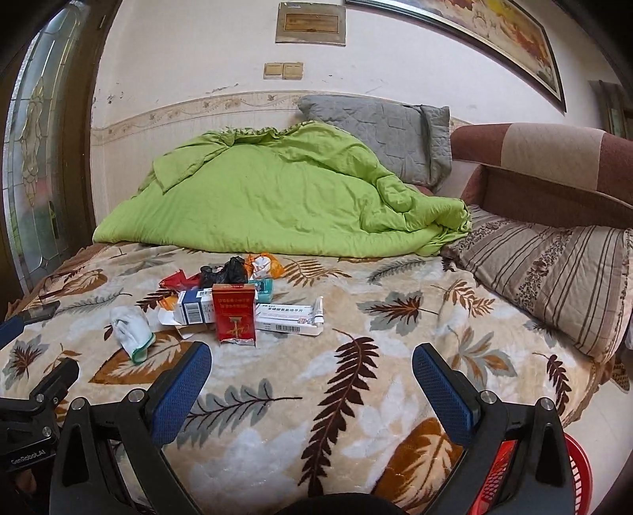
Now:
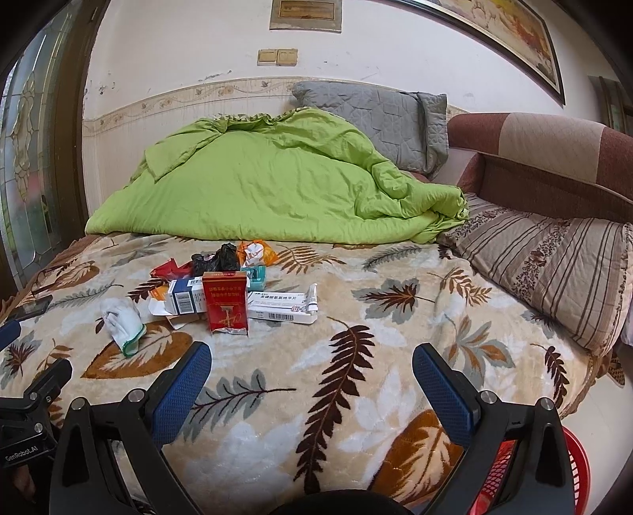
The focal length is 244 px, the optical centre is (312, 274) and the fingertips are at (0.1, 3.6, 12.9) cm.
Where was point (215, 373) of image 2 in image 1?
[223, 381]
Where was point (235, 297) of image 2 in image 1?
[244, 309]
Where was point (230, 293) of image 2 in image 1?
[239, 305]
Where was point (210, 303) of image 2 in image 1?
[219, 314]
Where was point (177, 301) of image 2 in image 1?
[187, 311]
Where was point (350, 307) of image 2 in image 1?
[355, 319]
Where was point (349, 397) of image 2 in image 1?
[354, 406]
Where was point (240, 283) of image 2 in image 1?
[248, 295]
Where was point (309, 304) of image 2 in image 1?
[316, 316]
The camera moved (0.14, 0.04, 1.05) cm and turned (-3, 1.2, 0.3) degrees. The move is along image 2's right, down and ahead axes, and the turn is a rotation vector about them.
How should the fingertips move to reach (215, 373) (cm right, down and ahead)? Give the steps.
Same point in image 1: (223, 381)
Lens distortion: too large to triangulate
Depth by eye ≈ 24.4 cm
Right of the camera ≈ -10.9 cm
Down from the camera ≈ 11.2 cm
From the fingertips = (right, down, depth) − fingertips = (-10.9, 11.2, 24.4) − (0.1, 3.6, 12.9) = (-11.0, 7.6, 11.5) cm
Between the fingers? no
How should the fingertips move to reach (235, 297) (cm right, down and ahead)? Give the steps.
Same point in image 1: (244, 309)
Lens distortion: small
Corrected for the turn = (244, 309) rotated by (3, -1.2, -0.3) degrees = (239, 297)
Parallax in x = 239 − 235 = 4 px, too small to triangulate
Depth by eye ≈ 28.8 cm
Right of the camera ≈ -9.3 cm
Down from the camera ≈ 2.9 cm
From the fingertips = (right, down, depth) − fingertips = (-9.3, 2.9, 28.8) − (0.1, 3.6, 12.9) = (-9.4, -0.7, 15.9) cm
Between the fingers? no
